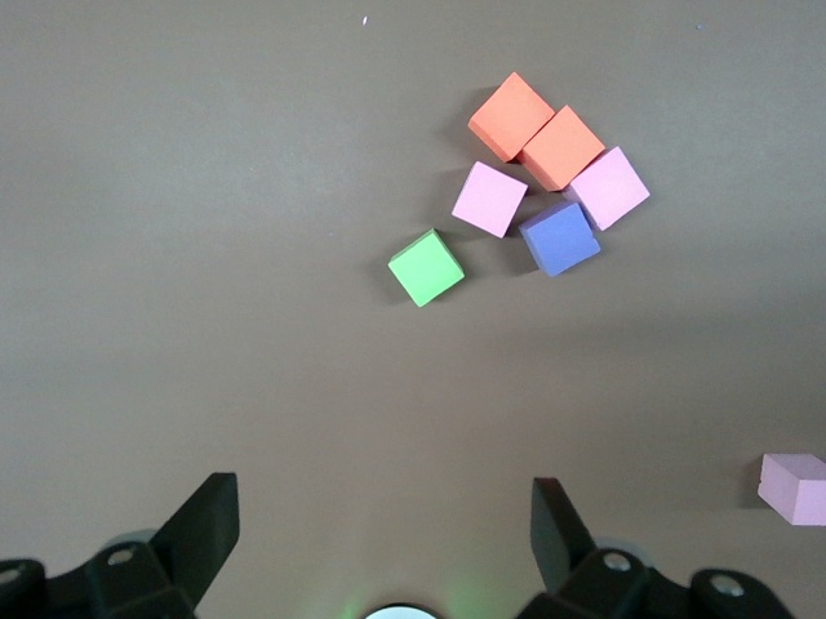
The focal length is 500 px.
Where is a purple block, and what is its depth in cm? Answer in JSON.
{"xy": [793, 477], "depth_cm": 59.0}
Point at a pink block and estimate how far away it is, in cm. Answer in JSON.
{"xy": [488, 200], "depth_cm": 52.2}
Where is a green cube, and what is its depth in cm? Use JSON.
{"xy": [426, 267], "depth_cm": 54.2}
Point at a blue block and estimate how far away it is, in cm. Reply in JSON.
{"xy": [560, 239], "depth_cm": 53.1}
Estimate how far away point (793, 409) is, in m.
0.625
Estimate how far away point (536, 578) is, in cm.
68.8
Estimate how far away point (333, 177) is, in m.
0.584
